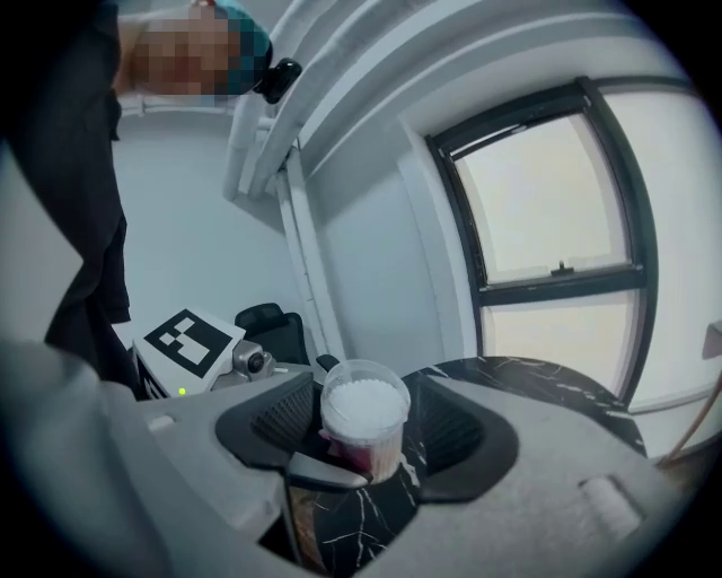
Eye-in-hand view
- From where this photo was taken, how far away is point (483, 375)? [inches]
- 19.2 inches
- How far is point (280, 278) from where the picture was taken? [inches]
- 48.1 inches
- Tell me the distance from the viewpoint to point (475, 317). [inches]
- 30.8 inches
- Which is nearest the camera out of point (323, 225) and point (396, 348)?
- point (396, 348)
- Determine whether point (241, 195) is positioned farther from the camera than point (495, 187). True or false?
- true
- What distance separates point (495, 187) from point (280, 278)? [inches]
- 58.0 inches
